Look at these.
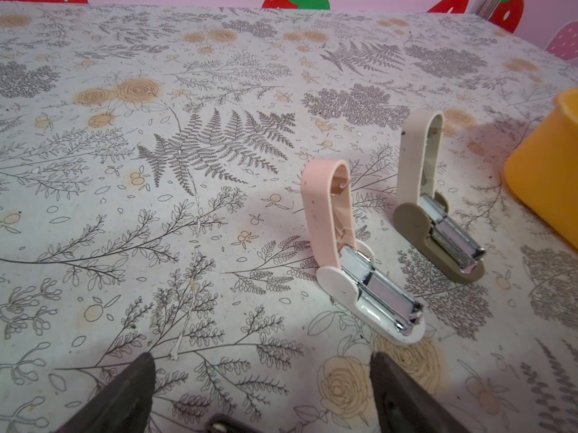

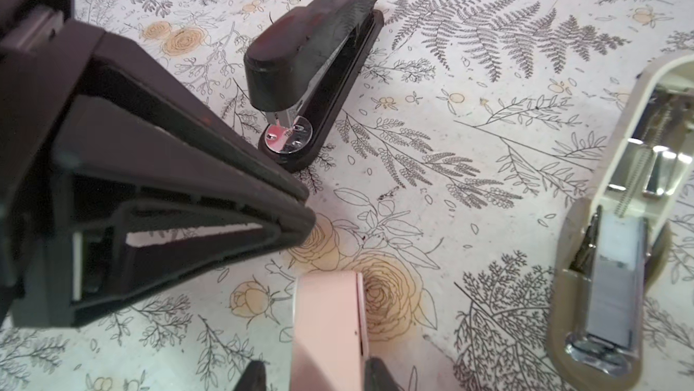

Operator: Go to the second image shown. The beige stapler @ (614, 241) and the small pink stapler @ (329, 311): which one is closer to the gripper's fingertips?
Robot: small pink stapler
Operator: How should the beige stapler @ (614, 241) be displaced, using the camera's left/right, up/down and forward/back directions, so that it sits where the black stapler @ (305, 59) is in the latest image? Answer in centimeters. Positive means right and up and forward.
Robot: (-11.6, +7.7, +4.2)
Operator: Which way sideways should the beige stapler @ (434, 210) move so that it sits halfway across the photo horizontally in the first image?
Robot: left
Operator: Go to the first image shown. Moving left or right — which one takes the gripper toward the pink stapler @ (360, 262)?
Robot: right
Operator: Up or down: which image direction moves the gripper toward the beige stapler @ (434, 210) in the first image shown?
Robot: up
